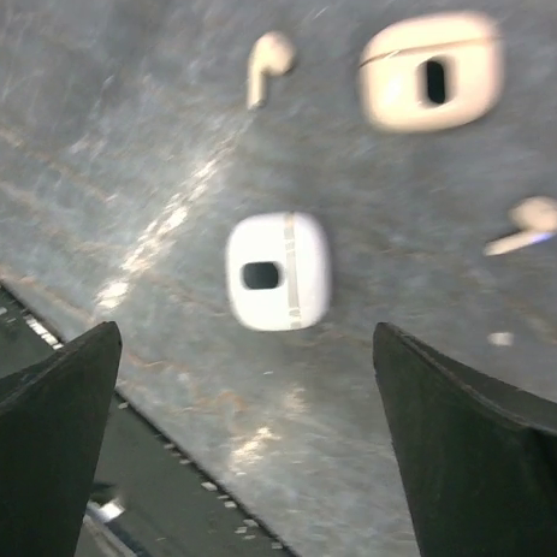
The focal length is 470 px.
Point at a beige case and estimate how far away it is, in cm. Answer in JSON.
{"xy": [461, 40], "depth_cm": 18.5}
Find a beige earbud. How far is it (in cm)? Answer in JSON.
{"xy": [540, 217], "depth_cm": 19.7}
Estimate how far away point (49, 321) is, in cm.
25.2
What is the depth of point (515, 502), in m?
0.071
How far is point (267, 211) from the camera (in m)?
0.227
